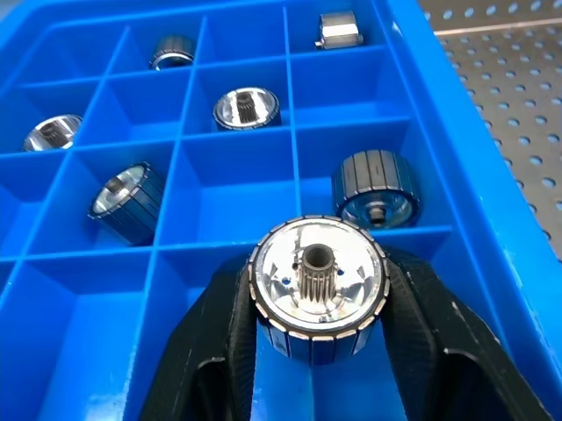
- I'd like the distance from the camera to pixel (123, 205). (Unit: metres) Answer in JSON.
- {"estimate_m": 0.141}
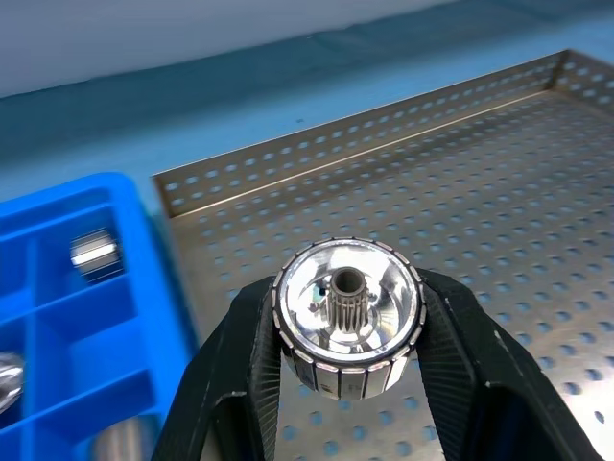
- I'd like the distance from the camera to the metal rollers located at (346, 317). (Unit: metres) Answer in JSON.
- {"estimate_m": 0.087}
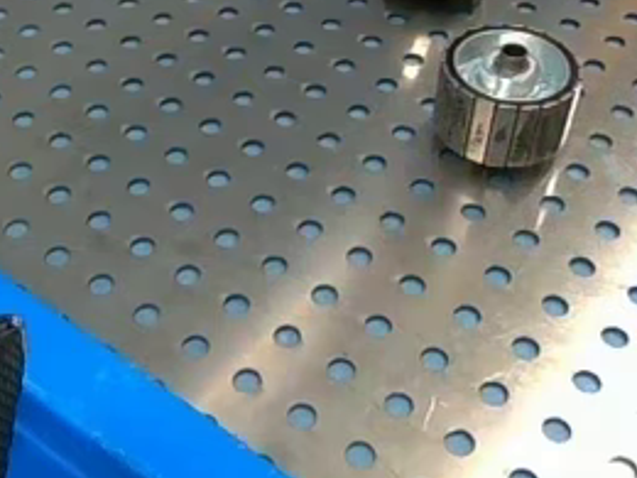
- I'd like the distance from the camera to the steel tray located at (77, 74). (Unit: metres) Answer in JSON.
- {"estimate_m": 0.301}
